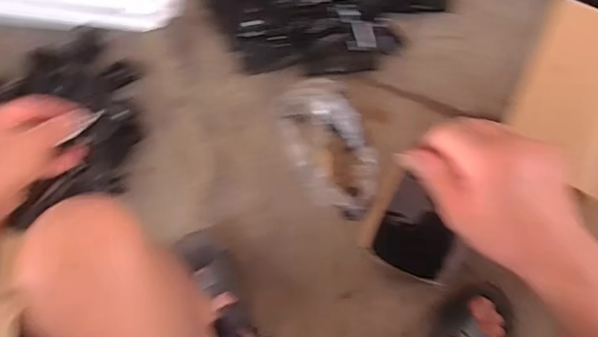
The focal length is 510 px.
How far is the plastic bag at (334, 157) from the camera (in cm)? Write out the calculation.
Edges: (299, 81), (360, 219)
Actual size ≈ 23.6 cm
Size in the image = √((360 - 299)² + (219 - 81)²) = 151 px
Depth = focal length · actual size / size in the image = 510 · 23.6 / 151 = 79.7 cm
